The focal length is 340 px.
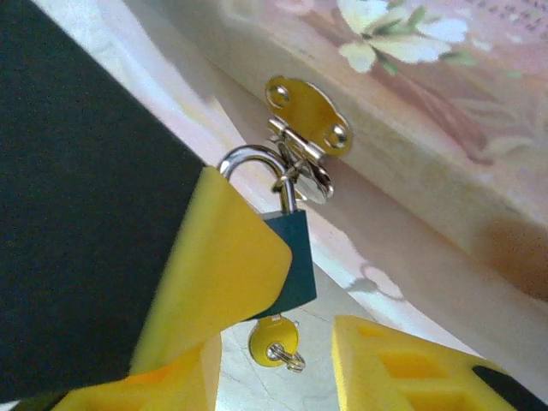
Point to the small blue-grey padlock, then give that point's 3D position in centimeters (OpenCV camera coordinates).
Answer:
(294, 252), at (0.6, 1.1, 8.5)

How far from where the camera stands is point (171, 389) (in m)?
0.059

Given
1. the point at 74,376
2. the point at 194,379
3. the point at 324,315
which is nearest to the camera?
the point at 74,376

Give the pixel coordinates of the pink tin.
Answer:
(445, 94)

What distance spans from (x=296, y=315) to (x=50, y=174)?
16.7 centimetres

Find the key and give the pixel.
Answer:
[274,341]

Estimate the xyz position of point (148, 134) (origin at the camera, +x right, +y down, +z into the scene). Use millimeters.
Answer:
(-17, -10, 48)

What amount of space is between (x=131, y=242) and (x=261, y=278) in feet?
0.101

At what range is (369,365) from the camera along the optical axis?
0.215 feet

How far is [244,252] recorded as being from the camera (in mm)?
61

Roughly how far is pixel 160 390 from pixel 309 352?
0.141 m

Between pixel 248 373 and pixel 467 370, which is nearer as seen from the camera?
pixel 467 370

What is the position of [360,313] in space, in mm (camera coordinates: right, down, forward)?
(50, 59, 184)

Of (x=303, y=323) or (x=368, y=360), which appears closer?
(x=368, y=360)

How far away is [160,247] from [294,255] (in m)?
0.043

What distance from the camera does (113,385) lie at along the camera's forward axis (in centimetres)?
6.0

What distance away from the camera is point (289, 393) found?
182 millimetres

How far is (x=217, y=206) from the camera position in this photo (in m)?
0.051

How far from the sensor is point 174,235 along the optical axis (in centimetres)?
4.9

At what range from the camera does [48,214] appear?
4.3 centimetres
